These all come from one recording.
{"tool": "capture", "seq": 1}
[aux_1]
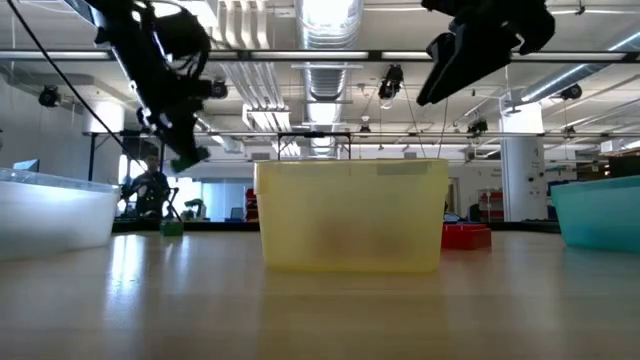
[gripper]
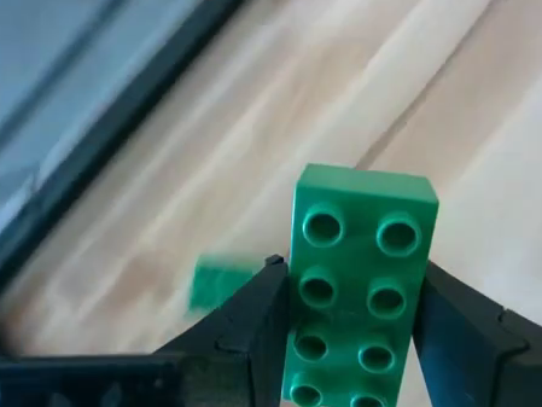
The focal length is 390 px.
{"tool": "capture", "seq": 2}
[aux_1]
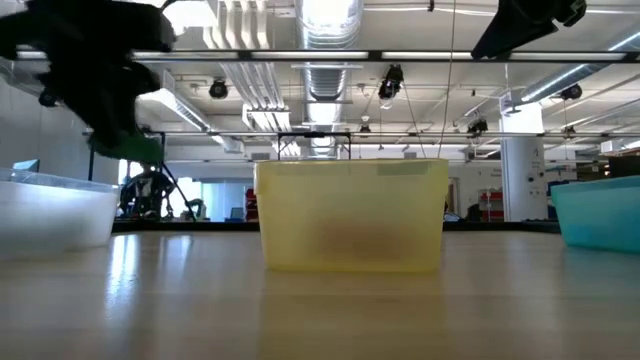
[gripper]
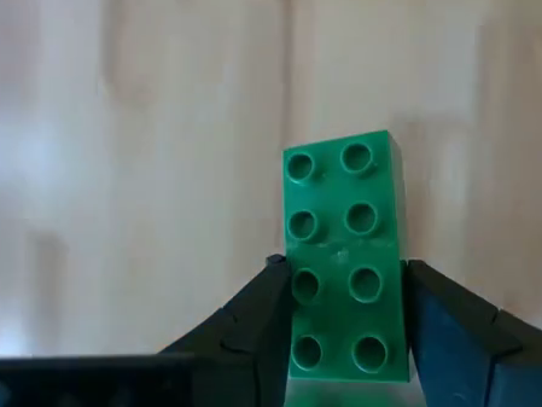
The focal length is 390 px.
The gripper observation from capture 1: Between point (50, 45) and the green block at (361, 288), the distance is 312mm.
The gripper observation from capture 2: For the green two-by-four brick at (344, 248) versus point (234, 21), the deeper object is point (234, 21).
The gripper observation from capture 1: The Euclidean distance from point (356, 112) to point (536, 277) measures 131mm.
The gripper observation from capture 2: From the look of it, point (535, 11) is 183mm from the camera.
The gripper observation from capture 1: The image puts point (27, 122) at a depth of 295mm.
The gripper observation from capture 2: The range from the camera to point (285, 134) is 219mm.
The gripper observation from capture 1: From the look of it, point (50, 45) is 303mm from the camera.
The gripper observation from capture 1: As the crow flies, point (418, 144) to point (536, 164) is 63mm.
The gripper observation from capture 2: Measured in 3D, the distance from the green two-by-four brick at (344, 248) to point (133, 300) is 185mm.
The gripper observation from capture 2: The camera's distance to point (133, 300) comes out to 243mm.
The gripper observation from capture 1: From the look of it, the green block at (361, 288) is 87mm from the camera.
